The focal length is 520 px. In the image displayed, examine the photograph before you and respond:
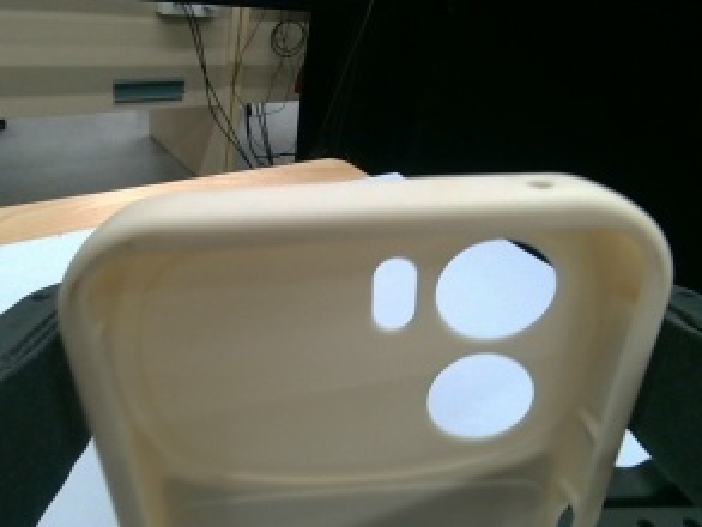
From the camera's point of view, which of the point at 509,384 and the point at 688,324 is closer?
the point at 688,324

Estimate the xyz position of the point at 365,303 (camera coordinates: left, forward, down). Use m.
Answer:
(-0.002, 0.073, 0.006)

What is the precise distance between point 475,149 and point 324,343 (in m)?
1.478

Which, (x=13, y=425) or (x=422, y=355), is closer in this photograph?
(x=13, y=425)

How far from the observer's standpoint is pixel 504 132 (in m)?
1.395

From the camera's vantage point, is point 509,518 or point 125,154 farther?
point 125,154

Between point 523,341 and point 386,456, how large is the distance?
32 mm

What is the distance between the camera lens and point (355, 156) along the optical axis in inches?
64.73

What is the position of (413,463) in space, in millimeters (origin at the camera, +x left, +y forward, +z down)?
(-11, 94, 36)

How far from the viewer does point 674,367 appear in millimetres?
77

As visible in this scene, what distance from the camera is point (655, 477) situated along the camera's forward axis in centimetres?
13.0

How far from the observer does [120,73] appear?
4.541 feet

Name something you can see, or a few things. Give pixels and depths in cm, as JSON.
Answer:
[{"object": "case", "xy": [269, 372], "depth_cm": 7.5}]

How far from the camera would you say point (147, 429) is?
7.2cm

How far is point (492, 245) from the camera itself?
55.0cm

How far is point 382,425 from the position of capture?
0.089 metres

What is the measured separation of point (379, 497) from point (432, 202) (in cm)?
6.1

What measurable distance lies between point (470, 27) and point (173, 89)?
0.862m
